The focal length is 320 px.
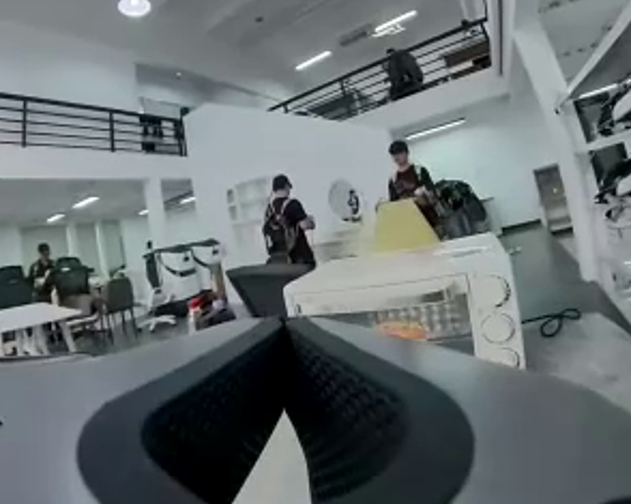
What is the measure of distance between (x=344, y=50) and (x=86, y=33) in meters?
4.933

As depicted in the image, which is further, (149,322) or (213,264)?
(213,264)

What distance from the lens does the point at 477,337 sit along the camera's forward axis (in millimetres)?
567

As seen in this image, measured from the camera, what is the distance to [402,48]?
526.3 centimetres

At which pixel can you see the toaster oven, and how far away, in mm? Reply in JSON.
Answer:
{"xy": [419, 294], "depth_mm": 595}

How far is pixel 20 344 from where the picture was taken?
8.031 ft

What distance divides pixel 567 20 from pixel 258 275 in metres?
4.322

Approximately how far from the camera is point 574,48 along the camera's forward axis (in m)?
3.377

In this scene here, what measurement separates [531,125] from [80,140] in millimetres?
7414

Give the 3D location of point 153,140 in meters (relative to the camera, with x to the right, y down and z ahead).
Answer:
(-2.939, -1.892, 5.137)

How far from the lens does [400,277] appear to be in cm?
60.7

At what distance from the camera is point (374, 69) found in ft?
18.052

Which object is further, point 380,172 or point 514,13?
point 380,172

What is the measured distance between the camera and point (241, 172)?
4890mm

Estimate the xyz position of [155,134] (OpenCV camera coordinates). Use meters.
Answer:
(-2.924, -2.024, 5.154)

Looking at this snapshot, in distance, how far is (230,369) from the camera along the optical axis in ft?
0.299

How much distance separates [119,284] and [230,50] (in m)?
5.283

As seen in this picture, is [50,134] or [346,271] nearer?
[346,271]
